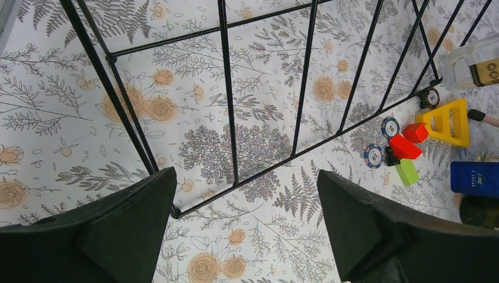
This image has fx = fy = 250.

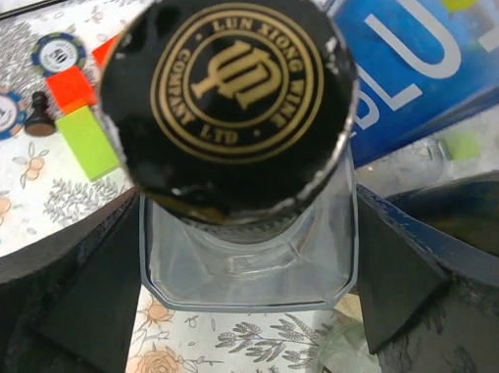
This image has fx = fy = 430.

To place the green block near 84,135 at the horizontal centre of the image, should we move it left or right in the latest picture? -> right
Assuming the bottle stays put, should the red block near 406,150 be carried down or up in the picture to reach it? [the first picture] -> up
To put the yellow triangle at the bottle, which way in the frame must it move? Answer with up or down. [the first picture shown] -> up
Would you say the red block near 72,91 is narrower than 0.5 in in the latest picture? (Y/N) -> N
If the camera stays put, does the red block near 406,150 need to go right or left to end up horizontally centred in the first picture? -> left
